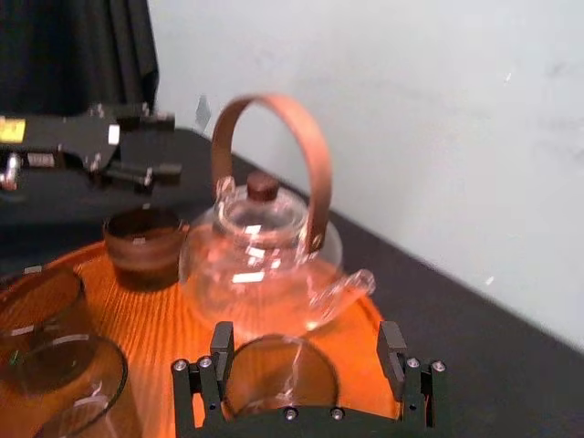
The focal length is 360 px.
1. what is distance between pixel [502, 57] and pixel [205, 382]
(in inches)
14.4
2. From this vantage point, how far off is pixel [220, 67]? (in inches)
27.4
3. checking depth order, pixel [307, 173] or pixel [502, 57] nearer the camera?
pixel [502, 57]
